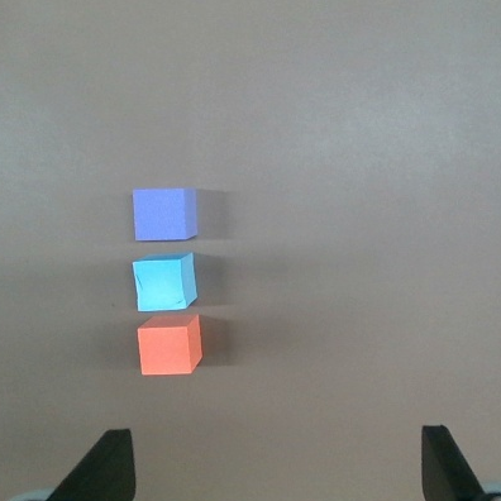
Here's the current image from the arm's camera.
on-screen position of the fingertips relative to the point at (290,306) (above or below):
Below
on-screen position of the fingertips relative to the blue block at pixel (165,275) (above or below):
Below
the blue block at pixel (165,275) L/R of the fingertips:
Left
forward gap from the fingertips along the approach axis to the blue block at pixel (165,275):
420 mm
